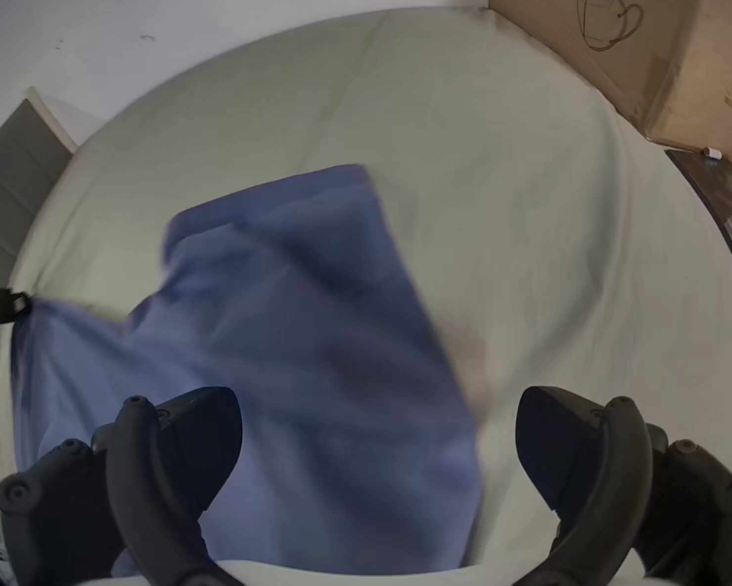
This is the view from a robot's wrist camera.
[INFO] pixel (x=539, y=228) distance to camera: 154 mm
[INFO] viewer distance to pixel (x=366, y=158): 202 mm
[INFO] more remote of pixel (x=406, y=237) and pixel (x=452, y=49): pixel (x=452, y=49)
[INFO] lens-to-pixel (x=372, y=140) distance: 211 mm
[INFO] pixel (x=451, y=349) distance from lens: 138 mm
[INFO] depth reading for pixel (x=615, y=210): 148 mm
